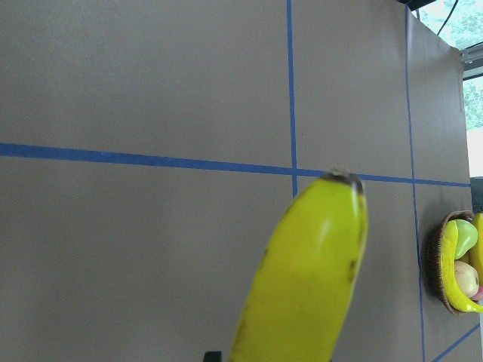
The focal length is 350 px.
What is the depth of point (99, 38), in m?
0.325
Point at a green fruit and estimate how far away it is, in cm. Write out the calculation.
Pixel: (466, 230)
Edges: (466, 221), (466, 252)
Size in pixels = 252 - 221 = 31 px
True size: about 6.7 cm
Depth = focal length * true size / size in pixels = 350 * 6.7 / 31 = 75.6 cm
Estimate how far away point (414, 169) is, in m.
0.775
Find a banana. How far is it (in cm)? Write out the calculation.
Pixel: (297, 303)
Edges: (263, 258), (353, 289)
Size in pixels = sqrt((353 - 263)^2 + (289 - 258)^2) = 95 px
True size: about 3.8 cm
Depth = focal length * true size / size in pixels = 350 * 3.8 / 95 = 14.0 cm
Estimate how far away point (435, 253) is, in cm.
74.9
